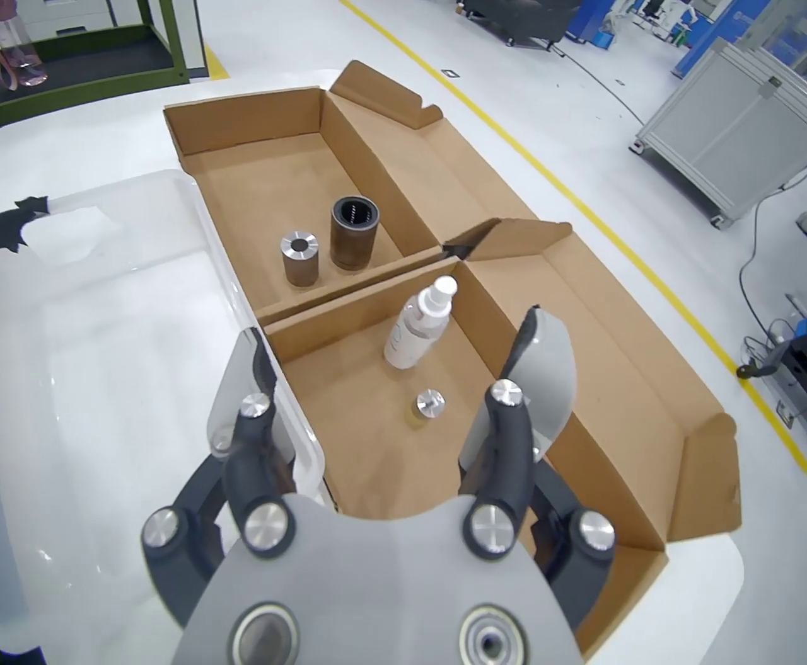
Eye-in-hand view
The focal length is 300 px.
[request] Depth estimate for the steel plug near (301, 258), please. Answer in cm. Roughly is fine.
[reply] Looks like 31cm.
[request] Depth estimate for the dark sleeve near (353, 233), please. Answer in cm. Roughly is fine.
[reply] Looks like 32cm.
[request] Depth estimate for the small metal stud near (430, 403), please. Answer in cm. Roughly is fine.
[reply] Looks like 27cm.
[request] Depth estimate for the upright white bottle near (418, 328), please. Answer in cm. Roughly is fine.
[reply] Looks like 24cm.
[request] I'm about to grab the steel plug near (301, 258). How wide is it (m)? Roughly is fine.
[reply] Around 0.04m across.
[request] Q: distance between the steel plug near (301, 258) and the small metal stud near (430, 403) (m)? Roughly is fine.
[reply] The distance is about 0.19m.
